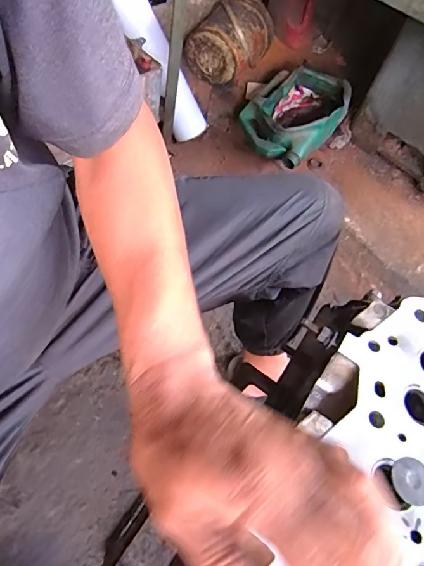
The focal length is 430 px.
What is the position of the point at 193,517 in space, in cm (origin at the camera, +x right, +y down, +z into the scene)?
(-1.0, 10.6, 21.1)

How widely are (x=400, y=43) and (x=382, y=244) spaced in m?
0.476

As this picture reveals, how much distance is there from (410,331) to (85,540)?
634 mm

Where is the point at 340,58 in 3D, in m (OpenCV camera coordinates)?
(0.421, -0.745, 1.376)

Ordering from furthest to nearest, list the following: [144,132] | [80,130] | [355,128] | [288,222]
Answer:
1. [355,128]
2. [288,222]
3. [144,132]
4. [80,130]

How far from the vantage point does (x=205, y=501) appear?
0.209 metres

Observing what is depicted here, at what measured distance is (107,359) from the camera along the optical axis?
2.775ft

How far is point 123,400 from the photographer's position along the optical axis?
32.17 inches

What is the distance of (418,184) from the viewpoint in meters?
1.134

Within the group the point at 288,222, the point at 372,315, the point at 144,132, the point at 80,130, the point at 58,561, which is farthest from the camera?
the point at 58,561

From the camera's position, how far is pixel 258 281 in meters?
0.526

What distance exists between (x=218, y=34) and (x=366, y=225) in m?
0.646

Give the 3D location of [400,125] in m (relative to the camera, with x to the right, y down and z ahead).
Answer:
(0.464, -0.396, 1.068)

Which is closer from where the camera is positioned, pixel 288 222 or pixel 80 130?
pixel 80 130

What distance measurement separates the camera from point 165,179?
12.13 inches

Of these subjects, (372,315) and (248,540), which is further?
(372,315)

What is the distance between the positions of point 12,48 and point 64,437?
724 millimetres

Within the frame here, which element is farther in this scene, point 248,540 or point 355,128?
point 355,128

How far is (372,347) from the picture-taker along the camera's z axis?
373mm

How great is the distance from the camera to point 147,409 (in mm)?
246

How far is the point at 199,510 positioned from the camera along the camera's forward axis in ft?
0.687

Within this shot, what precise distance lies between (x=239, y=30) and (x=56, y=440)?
42.63 inches
